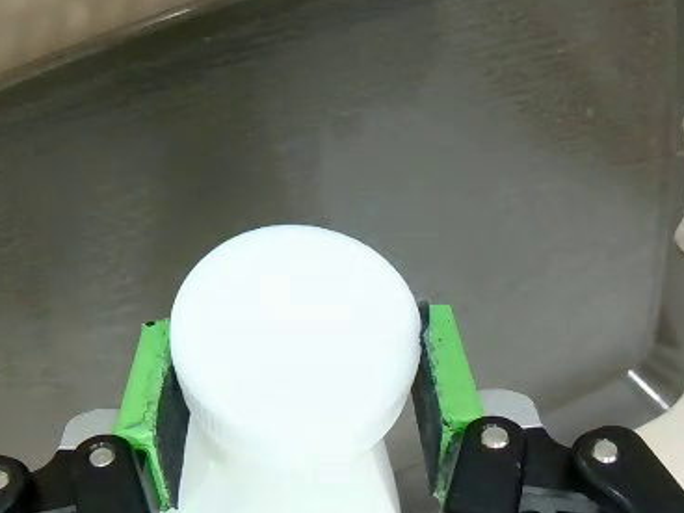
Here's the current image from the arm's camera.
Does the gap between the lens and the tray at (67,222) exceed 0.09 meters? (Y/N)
Y
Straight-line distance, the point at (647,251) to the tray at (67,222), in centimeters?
About 25.7 centimeters apart.
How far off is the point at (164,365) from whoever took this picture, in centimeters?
The point at (164,365) sits about 12.7 centimeters away.
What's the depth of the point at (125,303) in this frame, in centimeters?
24.4 centimeters or so.
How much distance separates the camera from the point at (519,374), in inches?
13.0 inches.
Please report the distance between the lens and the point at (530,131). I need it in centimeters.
Looks like 24.5 centimeters.
